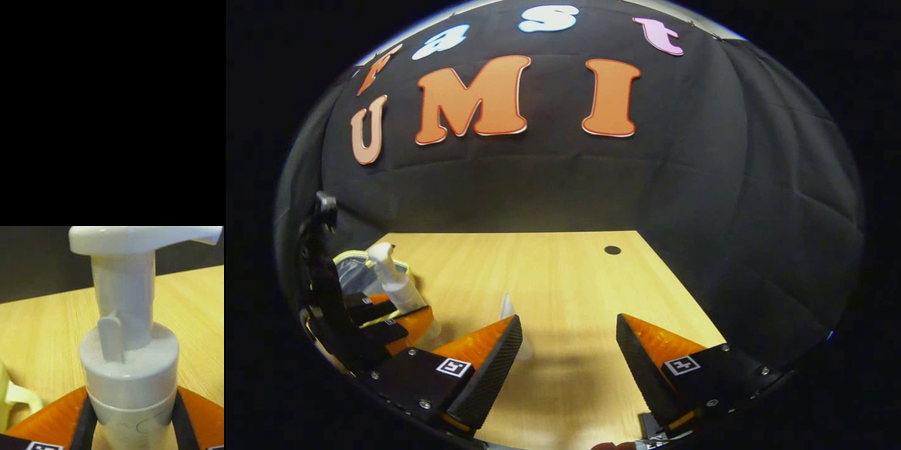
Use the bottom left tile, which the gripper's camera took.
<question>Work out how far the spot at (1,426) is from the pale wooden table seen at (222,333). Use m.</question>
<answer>0.409m</answer>
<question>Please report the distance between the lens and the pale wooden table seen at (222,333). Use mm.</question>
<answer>409mm</answer>
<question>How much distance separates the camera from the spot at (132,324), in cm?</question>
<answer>9.3cm</answer>
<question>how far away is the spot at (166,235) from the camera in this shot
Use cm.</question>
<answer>7.1cm</answer>
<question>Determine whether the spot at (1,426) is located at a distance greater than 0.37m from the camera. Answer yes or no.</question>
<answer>No</answer>
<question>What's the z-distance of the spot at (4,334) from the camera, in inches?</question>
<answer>19.3in</answer>
